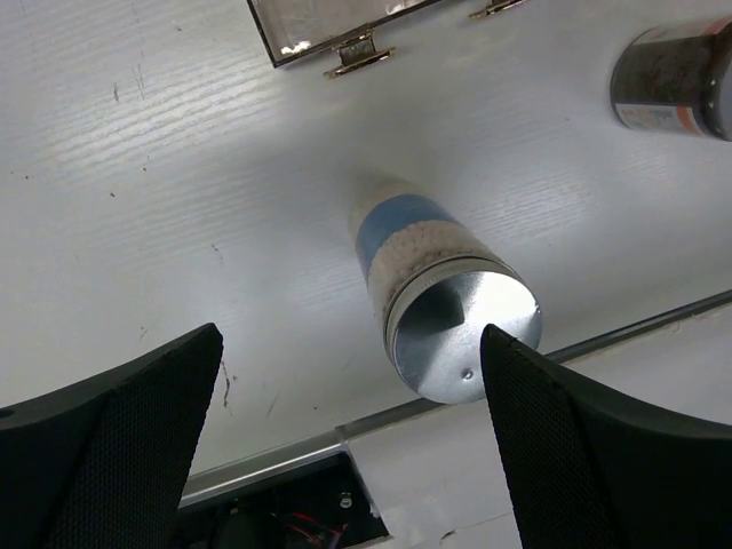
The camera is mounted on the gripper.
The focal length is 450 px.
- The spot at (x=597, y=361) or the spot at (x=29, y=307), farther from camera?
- The spot at (x=597, y=361)
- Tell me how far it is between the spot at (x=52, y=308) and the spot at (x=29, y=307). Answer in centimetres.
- ~1.3 centimetres
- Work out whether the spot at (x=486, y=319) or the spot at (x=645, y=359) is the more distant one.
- The spot at (x=645, y=359)
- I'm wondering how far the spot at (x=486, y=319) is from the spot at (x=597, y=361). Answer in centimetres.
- ~25.1 centimetres
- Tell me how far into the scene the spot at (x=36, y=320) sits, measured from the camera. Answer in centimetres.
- ~28.9 centimetres
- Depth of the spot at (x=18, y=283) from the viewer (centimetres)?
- ~27.8 centimetres
